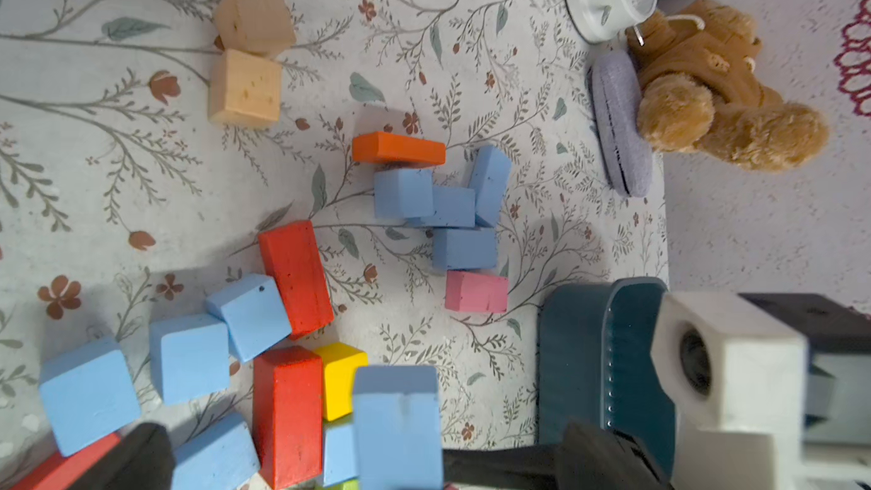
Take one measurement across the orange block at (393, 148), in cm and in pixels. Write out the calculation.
True size ≈ 6.8 cm
Edge pixels: (351, 146), (445, 151)
Size in pixels = √((445 − 351)² + (151 − 146)²) = 94 px
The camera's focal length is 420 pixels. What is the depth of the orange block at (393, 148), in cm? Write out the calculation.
Depth = focal length × true size ÷ size in pixels = 420 × 6.8 ÷ 94 = 30.4 cm
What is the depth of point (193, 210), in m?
0.231
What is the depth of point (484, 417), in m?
0.364
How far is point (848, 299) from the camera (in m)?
0.523
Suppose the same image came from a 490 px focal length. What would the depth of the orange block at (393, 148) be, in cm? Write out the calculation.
Depth = focal length × true size ÷ size in pixels = 490 × 6.8 ÷ 94 = 35.4 cm
